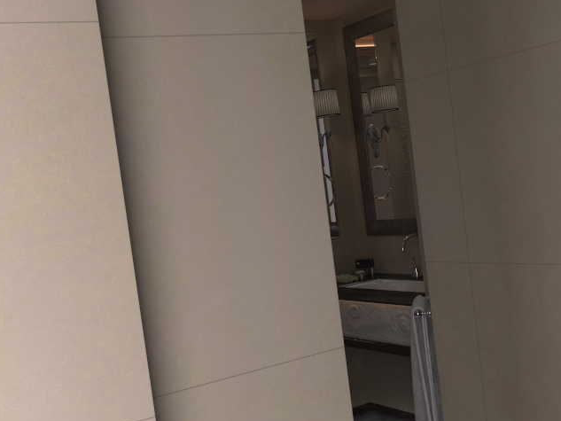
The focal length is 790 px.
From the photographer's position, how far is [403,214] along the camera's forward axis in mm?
4788

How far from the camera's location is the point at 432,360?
3.18 metres

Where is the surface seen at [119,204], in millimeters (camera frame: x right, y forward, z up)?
(-255, 1228, 10)

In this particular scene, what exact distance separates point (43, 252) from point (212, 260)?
1.21ft

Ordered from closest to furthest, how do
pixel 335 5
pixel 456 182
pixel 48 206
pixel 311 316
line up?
pixel 48 206 < pixel 311 316 < pixel 456 182 < pixel 335 5

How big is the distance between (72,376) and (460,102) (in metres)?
1.80

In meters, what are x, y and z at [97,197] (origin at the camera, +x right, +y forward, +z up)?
(-0.29, 1.21, 0.02)

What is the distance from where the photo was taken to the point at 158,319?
54.2 inches

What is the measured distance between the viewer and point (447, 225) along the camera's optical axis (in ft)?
8.93

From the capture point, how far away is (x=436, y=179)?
8.97 feet

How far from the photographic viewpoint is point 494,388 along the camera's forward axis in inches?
104

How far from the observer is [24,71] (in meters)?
1.15

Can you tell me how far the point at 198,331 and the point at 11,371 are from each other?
0.39 m

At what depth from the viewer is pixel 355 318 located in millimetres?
4485

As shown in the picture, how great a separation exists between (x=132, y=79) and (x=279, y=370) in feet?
2.01

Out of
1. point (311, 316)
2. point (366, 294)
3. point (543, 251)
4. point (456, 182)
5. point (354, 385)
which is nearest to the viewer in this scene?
point (311, 316)

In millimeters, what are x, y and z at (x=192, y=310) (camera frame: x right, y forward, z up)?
(-159, 1416, -182)

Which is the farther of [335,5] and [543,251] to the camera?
[335,5]

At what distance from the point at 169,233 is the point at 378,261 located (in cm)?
376

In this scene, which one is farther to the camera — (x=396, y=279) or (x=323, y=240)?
(x=396, y=279)

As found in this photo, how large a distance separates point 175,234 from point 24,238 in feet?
1.06

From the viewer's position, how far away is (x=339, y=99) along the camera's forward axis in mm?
5141

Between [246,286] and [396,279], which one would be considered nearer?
[246,286]
